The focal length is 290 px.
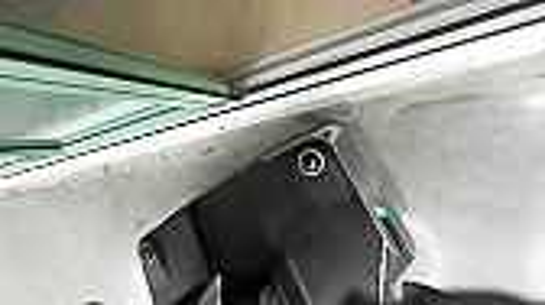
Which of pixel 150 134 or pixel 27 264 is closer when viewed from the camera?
pixel 150 134

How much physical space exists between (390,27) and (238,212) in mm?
593

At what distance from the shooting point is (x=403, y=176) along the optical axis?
0.769 metres

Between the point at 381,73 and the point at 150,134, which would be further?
the point at 150,134

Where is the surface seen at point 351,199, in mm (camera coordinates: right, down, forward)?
(159, 93, 579)

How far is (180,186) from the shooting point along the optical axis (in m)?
1.134

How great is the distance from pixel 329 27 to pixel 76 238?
1520 millimetres

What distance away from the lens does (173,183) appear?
114.6cm

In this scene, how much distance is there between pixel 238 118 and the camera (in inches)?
37.93

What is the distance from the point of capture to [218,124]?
39.52 inches

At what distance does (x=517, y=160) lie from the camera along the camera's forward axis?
680 mm

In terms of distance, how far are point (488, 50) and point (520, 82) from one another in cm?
10.5

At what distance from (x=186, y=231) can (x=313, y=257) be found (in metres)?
0.350

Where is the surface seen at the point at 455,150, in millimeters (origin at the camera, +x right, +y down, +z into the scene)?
(452, -4, 717)

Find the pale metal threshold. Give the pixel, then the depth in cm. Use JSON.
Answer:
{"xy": [364, 76], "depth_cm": 76.1}

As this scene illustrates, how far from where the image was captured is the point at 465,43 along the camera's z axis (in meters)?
0.661

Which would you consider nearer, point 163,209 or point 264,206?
point 264,206

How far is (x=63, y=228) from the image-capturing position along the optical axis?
1496 mm
